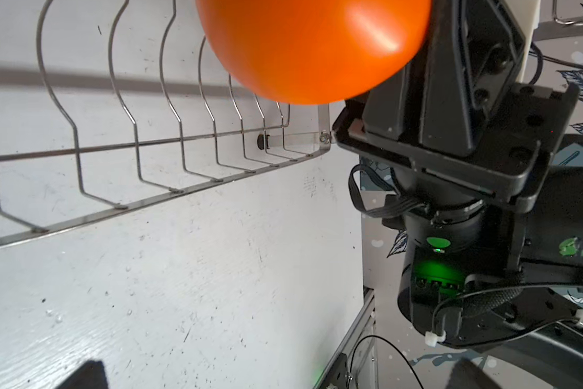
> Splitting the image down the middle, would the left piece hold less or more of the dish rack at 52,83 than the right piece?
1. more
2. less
1
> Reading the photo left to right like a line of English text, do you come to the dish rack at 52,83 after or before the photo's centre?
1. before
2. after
1
